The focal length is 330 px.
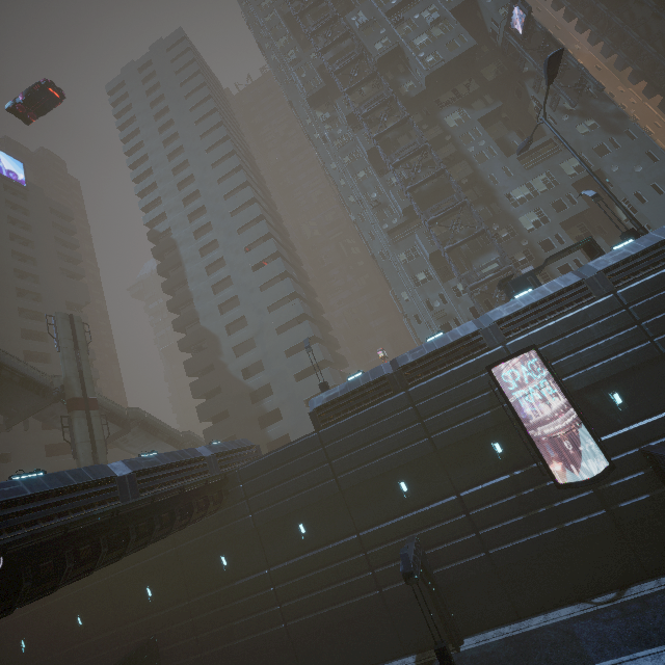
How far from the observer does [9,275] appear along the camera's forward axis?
1651 inches

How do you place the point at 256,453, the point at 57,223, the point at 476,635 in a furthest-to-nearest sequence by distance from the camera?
the point at 57,223 → the point at 256,453 → the point at 476,635

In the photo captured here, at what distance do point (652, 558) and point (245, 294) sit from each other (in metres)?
39.1

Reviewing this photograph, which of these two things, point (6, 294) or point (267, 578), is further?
point (6, 294)

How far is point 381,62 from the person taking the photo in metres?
39.3

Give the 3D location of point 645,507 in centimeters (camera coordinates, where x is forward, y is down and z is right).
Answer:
(1527, 804, 1439)

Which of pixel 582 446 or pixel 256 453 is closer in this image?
pixel 582 446

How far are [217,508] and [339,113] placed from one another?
4484 cm

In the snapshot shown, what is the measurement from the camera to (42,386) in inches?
1040

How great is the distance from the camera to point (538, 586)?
16000 millimetres

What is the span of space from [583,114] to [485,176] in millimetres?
10660

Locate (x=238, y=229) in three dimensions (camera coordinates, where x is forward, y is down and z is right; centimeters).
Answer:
(4362, -1356, -1234)

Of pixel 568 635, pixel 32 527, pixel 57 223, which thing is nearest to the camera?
pixel 32 527

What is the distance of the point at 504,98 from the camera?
131 feet

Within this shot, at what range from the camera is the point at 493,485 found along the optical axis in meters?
17.2

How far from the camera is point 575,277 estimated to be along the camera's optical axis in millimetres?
18547

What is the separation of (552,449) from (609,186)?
29935 mm

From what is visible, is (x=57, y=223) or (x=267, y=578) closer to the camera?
(x=267, y=578)

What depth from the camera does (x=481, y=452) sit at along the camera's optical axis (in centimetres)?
1784

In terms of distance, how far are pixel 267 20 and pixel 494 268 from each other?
5161cm

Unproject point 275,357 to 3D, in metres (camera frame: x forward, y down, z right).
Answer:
(38.22, 2.93, -6.51)

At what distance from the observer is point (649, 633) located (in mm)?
12430

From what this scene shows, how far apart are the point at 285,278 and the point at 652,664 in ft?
123
